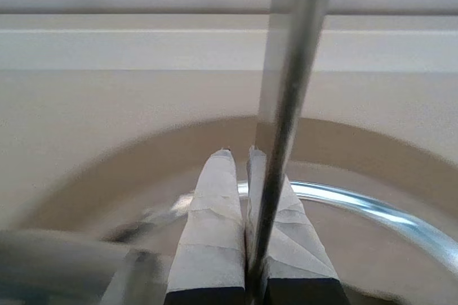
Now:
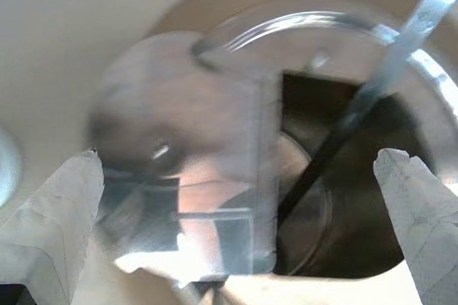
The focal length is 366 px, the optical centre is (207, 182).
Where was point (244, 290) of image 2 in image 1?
out of view
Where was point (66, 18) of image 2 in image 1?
out of view
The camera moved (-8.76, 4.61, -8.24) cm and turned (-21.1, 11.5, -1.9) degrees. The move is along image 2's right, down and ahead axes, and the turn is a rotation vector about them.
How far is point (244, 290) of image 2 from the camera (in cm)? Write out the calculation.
Same point in image 1: out of view, so can't triangulate
Depth ≈ 22.1 cm
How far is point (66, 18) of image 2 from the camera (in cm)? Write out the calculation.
Same point in image 1: out of view, so can't triangulate
Depth ≈ 22.9 cm
